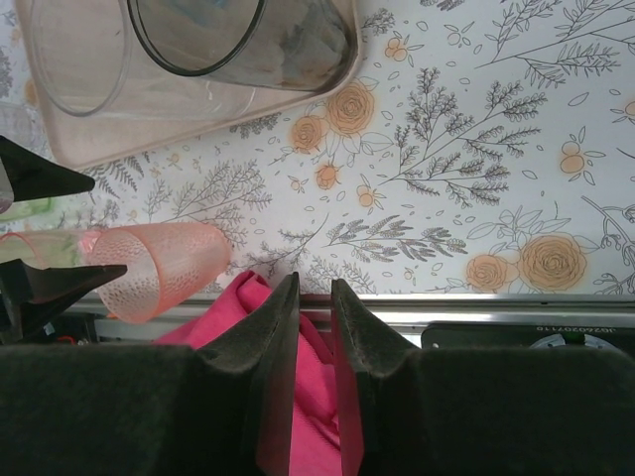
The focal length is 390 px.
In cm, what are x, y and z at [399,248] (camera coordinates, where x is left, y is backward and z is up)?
(-6.2, -30.3, -0.9)

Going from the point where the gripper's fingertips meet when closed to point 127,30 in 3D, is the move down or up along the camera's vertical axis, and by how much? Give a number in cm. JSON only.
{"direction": "up", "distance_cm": 12.4}

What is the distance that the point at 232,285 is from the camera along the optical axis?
1.087 ft

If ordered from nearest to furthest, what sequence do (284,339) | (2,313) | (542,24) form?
(284,339)
(2,313)
(542,24)

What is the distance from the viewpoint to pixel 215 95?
11.09 inches

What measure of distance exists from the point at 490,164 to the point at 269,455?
24.7 cm

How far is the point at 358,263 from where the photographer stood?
0.320 meters

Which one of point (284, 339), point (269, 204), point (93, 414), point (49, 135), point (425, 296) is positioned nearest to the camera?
point (93, 414)

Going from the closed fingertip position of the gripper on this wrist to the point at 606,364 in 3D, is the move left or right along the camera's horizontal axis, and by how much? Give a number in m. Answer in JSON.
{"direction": "right", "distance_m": 0.028}

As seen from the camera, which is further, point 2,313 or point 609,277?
point 609,277

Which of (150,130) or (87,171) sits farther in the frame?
(87,171)

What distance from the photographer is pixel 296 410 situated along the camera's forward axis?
0.302 metres

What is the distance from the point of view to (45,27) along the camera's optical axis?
225 mm

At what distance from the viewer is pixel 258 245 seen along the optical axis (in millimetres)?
359

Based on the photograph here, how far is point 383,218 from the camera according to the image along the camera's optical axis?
11.98 inches

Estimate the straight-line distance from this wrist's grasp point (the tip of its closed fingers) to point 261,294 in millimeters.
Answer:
182

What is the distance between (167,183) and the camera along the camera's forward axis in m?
0.395

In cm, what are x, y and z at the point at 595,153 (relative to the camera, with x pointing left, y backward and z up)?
(-17.1, -23.9, 5.1)

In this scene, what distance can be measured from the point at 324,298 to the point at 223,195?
135mm

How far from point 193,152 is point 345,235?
0.561 feet

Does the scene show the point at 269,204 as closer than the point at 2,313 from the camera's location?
No

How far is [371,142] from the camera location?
29.8 centimetres

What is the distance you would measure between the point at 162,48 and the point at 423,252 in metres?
0.216

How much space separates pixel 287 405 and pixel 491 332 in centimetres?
23.1

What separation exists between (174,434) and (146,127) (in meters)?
0.411

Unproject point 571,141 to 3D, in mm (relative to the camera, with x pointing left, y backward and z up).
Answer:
(-159, -243, 60)

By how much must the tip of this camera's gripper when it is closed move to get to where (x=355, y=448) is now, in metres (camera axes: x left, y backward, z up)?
(-0.008, 0.081, -0.018)
